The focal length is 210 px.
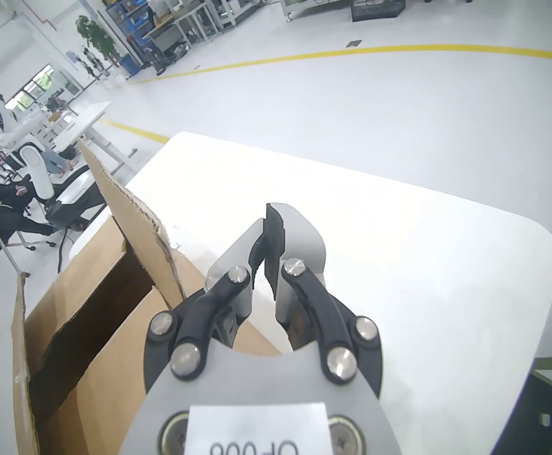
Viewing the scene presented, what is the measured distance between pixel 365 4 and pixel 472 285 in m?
2.872

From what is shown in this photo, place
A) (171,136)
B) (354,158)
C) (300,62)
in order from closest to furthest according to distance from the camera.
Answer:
1. (354,158)
2. (300,62)
3. (171,136)

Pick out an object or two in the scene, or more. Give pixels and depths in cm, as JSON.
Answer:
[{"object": "potted plant", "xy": [89, 23], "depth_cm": 436.3}]

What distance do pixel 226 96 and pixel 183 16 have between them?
307.0cm

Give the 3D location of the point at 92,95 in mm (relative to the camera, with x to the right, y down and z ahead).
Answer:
(-4359, -3248, 4954)

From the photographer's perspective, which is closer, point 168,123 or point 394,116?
point 394,116

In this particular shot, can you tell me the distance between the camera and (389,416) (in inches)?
7.79

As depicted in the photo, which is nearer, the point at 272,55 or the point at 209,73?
the point at 272,55

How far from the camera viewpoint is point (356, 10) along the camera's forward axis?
1911mm

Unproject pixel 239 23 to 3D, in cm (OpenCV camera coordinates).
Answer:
(-48.6, -391.2, 379.9)

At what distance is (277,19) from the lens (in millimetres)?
3021

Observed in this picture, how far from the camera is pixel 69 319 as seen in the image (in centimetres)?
23.9

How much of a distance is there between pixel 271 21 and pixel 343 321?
4.432 meters

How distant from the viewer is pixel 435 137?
1.005 m

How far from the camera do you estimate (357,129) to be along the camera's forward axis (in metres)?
1.254

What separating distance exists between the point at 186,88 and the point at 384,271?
3759 millimetres

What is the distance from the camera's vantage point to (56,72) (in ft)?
14.938

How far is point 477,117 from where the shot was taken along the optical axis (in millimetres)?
955
